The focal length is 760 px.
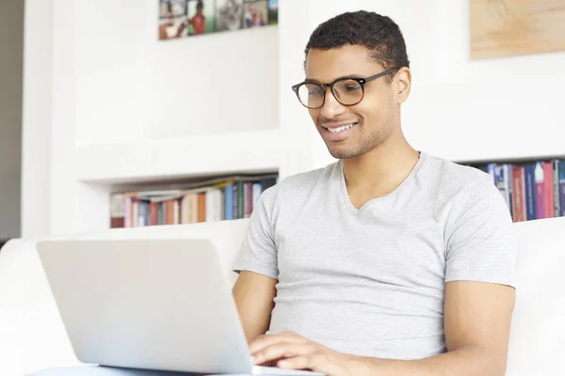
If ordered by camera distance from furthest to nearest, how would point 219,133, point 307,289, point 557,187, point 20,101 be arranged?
1. point 20,101
2. point 219,133
3. point 557,187
4. point 307,289

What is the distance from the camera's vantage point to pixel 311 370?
3.84 ft

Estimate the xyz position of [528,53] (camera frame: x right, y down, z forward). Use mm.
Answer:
(795, -436, 2463)

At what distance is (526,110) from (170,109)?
1.48 m

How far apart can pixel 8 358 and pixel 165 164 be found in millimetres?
1141

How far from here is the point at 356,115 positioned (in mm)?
1605

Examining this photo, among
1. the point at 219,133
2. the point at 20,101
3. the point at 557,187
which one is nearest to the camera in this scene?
the point at 557,187

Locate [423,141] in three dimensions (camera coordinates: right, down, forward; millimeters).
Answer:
(451, -149, 2443)

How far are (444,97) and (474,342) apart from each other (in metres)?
1.25

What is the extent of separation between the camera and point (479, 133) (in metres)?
2.38

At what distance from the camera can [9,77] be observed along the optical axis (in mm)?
3926

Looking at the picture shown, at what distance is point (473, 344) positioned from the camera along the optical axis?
1.33 m

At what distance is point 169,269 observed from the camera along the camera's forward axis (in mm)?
1080

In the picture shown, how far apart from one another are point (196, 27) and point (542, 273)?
201 centimetres

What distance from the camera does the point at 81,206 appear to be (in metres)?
2.96

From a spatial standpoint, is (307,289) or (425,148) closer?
(307,289)

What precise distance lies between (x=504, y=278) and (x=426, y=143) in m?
1.10

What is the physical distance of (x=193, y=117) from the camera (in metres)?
3.12

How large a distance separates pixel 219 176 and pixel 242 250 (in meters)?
1.15

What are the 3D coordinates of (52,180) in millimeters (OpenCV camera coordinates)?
(-900, -28, 2980)

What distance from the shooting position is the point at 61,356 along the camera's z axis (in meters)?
1.82

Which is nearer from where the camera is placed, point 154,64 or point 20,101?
point 154,64

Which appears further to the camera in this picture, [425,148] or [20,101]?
[20,101]
